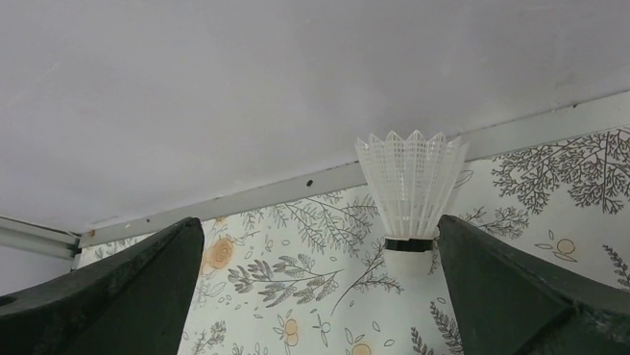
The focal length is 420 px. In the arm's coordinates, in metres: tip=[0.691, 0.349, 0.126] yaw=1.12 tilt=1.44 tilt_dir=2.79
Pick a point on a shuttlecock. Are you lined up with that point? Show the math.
Shuttlecock: at (412, 166)
Going straight down, the gripper lands at: (445, 292)
Error right in the picture ≈ 0.010 m, after correcting for the viewing angle (in raw pixels, the point is left of the landing spot)
Error up in the picture ≈ 0.053 m
Picture right, in the arm's axes = (cos(yaw), sin(yaw)) = (cos(1.12), sin(1.12)) = (0.436, 0.900)
Picture up, in the arm's axes = (-sin(yaw), cos(yaw)) = (-0.900, 0.436)
Move = error right * picture right + error up * picture up = 0.010 * (0.436, 0.900) + 0.053 * (-0.900, 0.436) = (-0.043, 0.032) m
Goal = tip + move = (0.691, 0.349) + (-0.043, 0.032) = (0.648, 0.381) m
Distance to move = sqrt((-0.043)^2 + 0.032^2) = 0.054 m
Lined up (within 0.02 m)? 0.054 >= 0.02, so no
